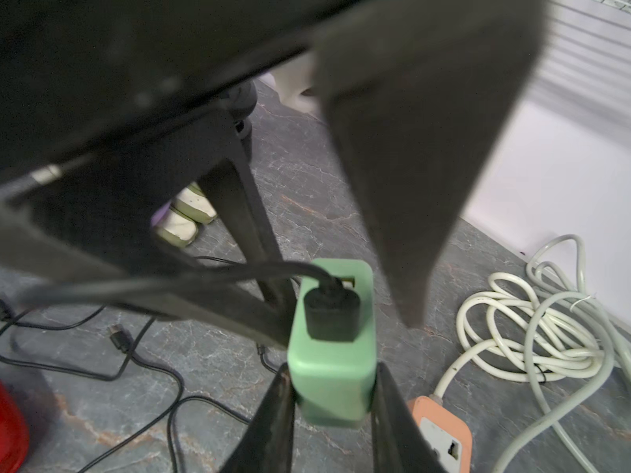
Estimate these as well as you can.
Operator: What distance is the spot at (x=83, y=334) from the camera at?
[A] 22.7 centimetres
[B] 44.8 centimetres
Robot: A
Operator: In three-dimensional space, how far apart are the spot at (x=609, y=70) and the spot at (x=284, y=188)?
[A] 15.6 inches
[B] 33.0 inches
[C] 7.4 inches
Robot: A
